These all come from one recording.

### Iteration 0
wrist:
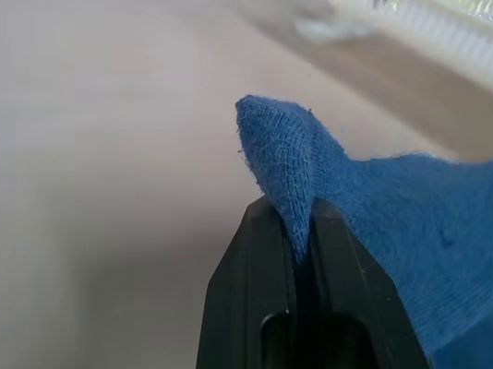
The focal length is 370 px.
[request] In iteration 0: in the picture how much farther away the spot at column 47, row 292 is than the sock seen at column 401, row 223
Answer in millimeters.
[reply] 25mm
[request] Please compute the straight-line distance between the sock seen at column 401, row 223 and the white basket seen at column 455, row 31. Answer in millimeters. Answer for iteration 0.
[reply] 253mm

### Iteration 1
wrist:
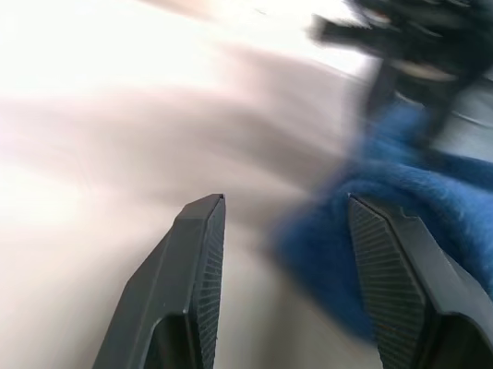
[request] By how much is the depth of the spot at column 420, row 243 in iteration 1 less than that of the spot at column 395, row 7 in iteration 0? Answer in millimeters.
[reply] 240mm
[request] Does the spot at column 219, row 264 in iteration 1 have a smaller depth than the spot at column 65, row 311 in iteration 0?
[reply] yes
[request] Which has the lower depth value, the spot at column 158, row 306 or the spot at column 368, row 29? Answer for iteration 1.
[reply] the spot at column 158, row 306
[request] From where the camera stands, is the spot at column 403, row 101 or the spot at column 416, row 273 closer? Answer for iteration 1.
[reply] the spot at column 416, row 273
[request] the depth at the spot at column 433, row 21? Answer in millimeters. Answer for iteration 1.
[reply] 137mm
